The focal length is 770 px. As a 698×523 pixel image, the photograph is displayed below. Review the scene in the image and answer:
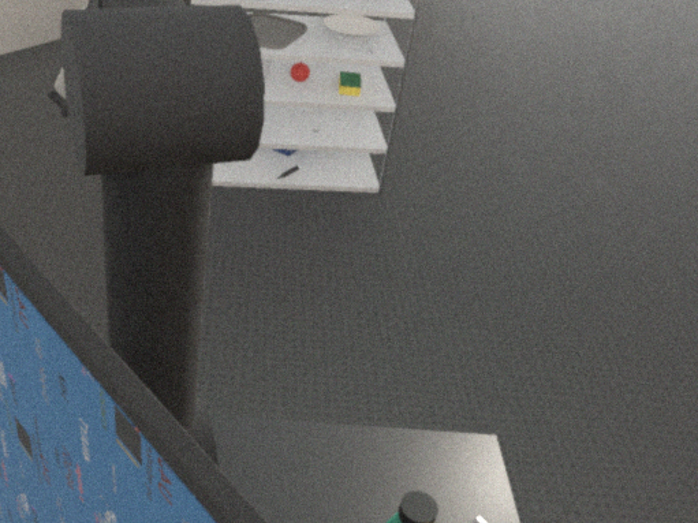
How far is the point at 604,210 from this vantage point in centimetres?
258.1

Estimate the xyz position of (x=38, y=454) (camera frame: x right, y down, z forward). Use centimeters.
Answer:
(-14.2, 8.8, 34.1)

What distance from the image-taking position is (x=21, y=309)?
285mm

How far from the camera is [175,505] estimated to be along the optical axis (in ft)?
0.767

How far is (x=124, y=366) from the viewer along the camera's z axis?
245mm

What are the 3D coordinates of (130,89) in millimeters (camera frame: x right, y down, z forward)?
(-104, -82, 363)

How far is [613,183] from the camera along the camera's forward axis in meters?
2.740

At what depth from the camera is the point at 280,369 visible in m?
1.781

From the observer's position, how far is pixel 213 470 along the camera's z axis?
0.718ft

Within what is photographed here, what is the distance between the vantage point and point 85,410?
0.881 ft

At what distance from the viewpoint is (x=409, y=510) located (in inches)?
24.36
